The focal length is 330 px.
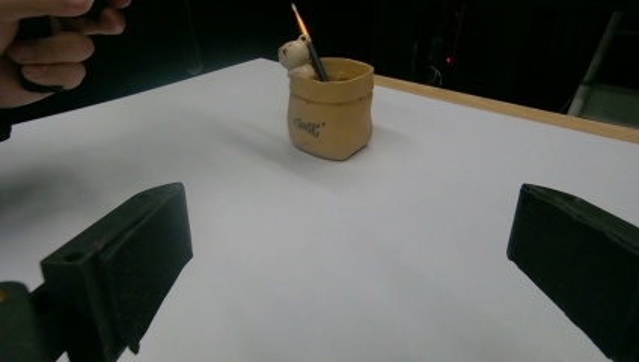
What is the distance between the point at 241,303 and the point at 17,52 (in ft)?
0.741

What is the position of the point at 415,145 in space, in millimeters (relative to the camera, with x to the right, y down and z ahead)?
(97, -36, 330)

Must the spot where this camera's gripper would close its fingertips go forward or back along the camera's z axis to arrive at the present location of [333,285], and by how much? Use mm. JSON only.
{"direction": "forward", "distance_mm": 83}

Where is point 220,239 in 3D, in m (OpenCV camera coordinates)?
(-0.070, 0.042, 0.234)

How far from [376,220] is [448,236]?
50mm

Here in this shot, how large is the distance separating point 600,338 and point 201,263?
0.201m

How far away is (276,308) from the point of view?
0.607ft

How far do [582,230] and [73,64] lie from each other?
12.43 inches

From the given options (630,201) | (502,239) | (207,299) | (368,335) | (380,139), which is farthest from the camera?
(380,139)

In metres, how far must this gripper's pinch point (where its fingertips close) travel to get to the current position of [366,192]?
0.161

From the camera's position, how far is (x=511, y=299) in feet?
0.597

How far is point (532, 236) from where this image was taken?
0.273 ft

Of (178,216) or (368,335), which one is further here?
(368,335)

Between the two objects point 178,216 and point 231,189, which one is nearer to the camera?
point 178,216

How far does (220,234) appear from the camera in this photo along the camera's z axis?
0.237 m

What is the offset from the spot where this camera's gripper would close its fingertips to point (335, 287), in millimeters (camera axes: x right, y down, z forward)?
(1, 57, 83)

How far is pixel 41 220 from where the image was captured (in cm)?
25.9

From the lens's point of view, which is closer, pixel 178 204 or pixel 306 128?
pixel 178 204

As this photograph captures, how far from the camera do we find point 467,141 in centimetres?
33.3

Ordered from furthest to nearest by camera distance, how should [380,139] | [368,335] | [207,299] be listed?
[380,139]
[207,299]
[368,335]

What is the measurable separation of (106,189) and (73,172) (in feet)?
0.194

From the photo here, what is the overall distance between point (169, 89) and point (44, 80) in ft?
0.939

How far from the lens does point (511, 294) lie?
184 millimetres

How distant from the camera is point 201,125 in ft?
1.293

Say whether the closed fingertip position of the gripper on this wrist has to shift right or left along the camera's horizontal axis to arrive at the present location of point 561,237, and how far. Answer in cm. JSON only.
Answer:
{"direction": "right", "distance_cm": 4.7}

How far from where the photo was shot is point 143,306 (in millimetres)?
68

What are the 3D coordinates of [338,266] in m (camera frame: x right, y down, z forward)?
(0.012, 0.054, 0.208)
